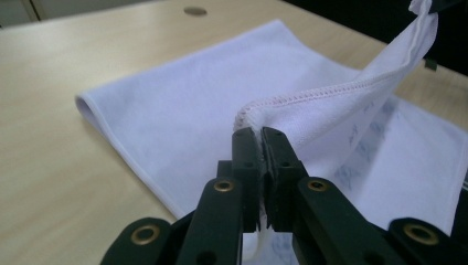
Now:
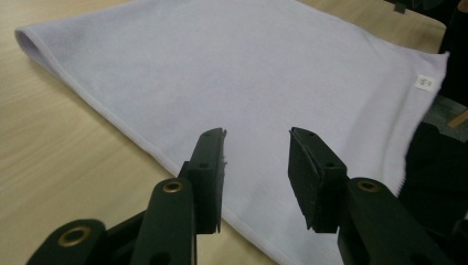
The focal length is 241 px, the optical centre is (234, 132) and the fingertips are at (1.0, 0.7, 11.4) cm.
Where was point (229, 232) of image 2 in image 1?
out of view
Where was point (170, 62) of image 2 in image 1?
[209, 126]
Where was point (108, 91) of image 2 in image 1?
[152, 157]
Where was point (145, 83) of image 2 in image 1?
[186, 149]
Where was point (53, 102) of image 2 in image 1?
[102, 164]
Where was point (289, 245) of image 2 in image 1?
out of view
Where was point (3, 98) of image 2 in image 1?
[61, 161]
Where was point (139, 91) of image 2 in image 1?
[180, 158]
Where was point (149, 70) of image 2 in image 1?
[190, 134]
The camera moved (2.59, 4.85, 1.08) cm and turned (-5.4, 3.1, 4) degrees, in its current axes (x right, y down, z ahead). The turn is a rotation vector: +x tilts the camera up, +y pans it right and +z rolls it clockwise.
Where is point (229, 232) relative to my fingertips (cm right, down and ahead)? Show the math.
Same point in image 1: out of view, so can't triangulate
Depth by eye ≈ 16.7 cm
Right of the camera = (x − centre x) × depth / focal length = (229 − 234) × 16.7 / 241 = -0.3 cm
Down from the camera = (y − centre y) × depth / focal length = (232 − 132) × 16.7 / 241 = 6.9 cm
From the fingertips = (right, down, depth) − fingertips = (-0.3, 6.9, 16.7) − (1.0, 0.7, 11.4) = (-1.3, 6.2, 5.3) cm
Between the fingers? no
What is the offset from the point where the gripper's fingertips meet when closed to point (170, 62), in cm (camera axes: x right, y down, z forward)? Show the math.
Same point in image 1: (209, 126)
Lens distortion: small
With the camera's turn undone = (209, 126) rotated by (5.4, -3.1, -4) degrees = (194, 105)
Disparity in y = 105 − 62 = 43 px
Pixels from centre = 105 − 132 = -27 px
Depth = (focal length × move down − pixels from centre × move ahead) / disparity = (241 × 4.85 − (-27) × 1.08) / 43 = (1168.85 − (-29.16)) / 43 = 1198.01 / 43 = 27.9 cm
Right of the camera = (x − centre x) × depth / focal length = (170 − 234) × 27.9 / 241 = -7.4 cm
Down from the camera = (y − centre y) × depth / focal length = (62 − 132) × 27.9 / 241 = -8.1 cm
From the fingertips = (right, down, depth) − fingertips = (-7.4, -8.1, 27.9) − (1.0, 0.7, 11.4) = (-8.4, -8.8, 16.5) cm
Between the fingers? no
